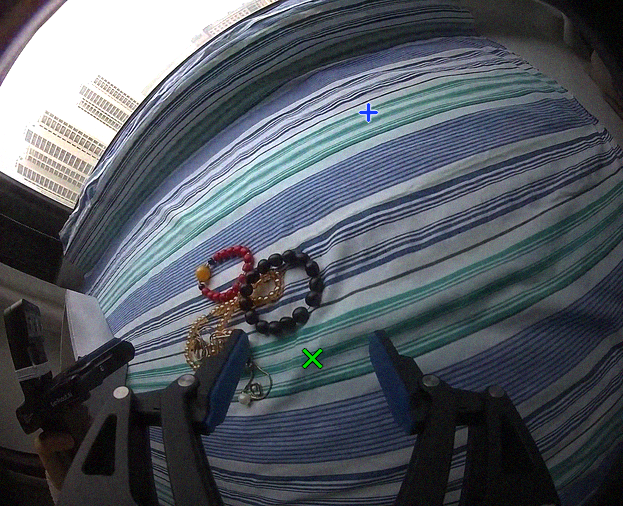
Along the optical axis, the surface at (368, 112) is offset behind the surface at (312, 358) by 4.2 cm.
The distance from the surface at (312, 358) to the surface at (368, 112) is 24.3 cm.
